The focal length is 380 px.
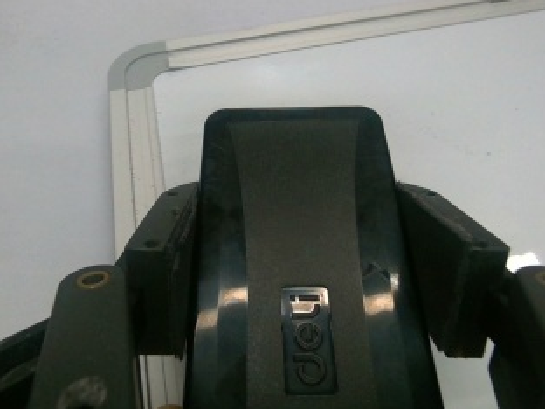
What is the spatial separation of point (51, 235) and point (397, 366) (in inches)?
4.55

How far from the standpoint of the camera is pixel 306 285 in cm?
7.9

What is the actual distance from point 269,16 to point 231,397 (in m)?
0.177

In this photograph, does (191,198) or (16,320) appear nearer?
(191,198)

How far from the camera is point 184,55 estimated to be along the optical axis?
6.22 inches

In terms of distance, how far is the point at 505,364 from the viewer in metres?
0.066

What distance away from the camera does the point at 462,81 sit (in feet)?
0.511

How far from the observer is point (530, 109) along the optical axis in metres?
0.150

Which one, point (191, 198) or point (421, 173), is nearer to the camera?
point (191, 198)

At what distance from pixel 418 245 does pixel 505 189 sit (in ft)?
0.224

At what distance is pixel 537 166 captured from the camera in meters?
0.138

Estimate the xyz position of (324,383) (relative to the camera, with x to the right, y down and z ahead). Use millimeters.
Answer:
(9, 33, 69)

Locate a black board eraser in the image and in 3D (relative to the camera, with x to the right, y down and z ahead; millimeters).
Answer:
(297, 172), at (6, -8, 94)

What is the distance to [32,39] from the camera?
17.9cm

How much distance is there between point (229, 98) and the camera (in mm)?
151

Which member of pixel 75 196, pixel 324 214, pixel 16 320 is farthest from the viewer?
pixel 75 196

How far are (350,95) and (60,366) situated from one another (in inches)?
5.35

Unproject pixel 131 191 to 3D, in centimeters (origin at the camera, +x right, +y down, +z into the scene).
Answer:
(-4.7, -0.4, 12.5)
